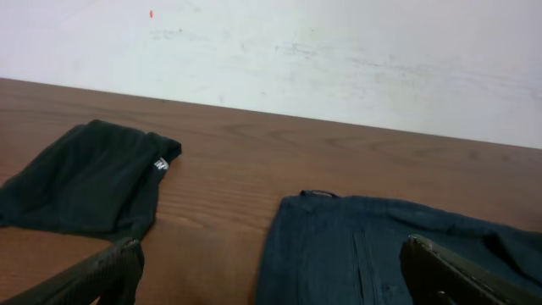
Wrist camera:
The black garment seen at column 83, row 191: still ahead of the fingertips after they advance 9 centimeters in the direction they face? (Y/N) Answer: Y
What's the horizontal offset of the black garment seen at column 83, row 191 from the tool tip in this view in centimeters? Round it. Reply in plain English. Answer: 21 centimeters left, approximately.
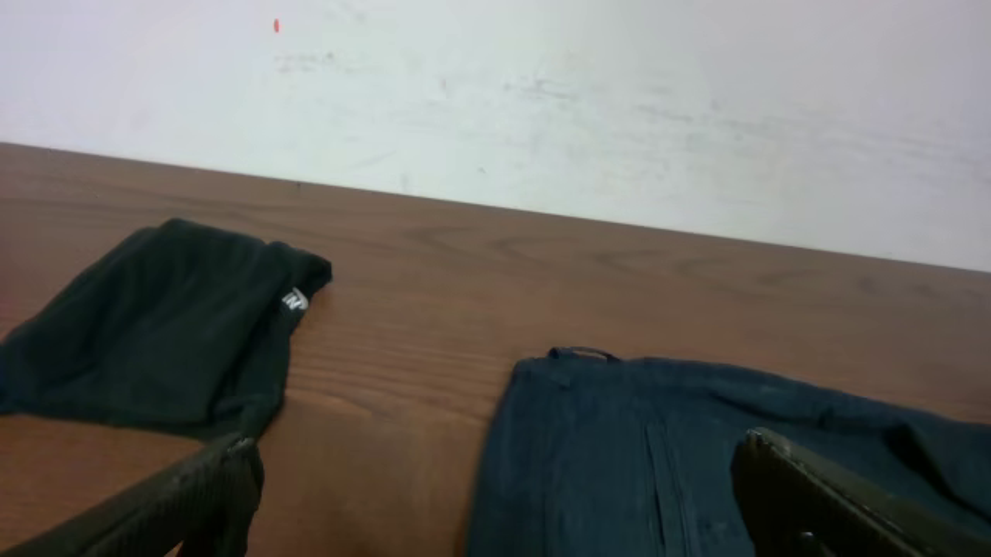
The black garment seen at column 152, row 348: still ahead of the fingertips after they advance 40 centimeters in the direction they face? (Y/N) Answer: N
What's the horizontal offset of the black garment seen at column 152, row 348 from the tool tip in this view in centimeters? Round it. Reply in plain English. Answer: 21 centimeters left, approximately.
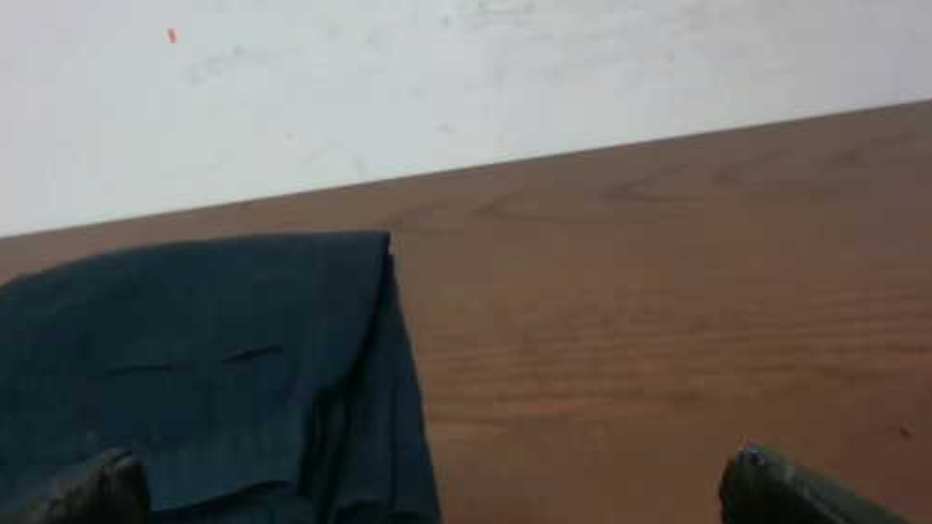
The navy cloth seen at column 209, row 355: still ahead of the fingertips after they advance 40 centimeters in the direction they face? (Y/N) Answer: N
What's the horizontal offset of the navy cloth seen at column 209, row 355 from the tool tip in this view in centimeters? Round it. Reply in plain English. Answer: 12 centimeters left, approximately.
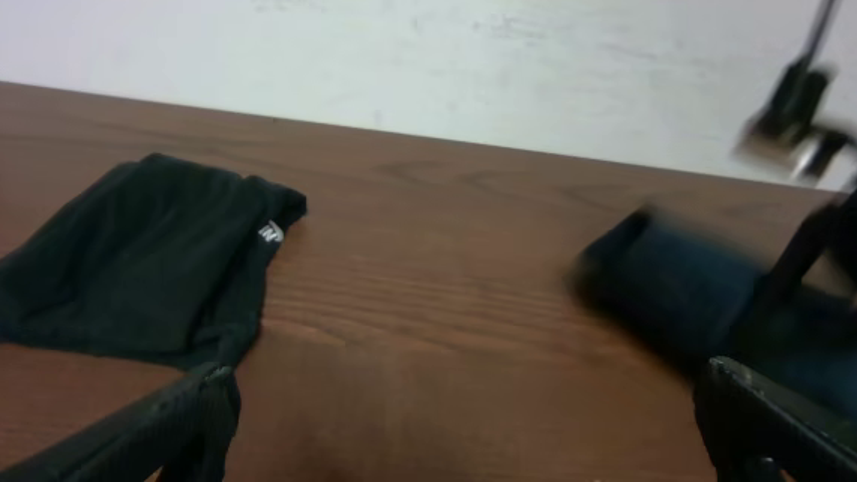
The black garment seen at column 132, row 280: still ahead of the fingertips after they advance 43 centimeters in the direction they face? (Y/N) Answer: N
What's the horizontal offset of the black garment seen at column 132, row 280 from the tool tip in this view in centimeters? Round it. Reply in plain English. Answer: 21 centimeters left, approximately.
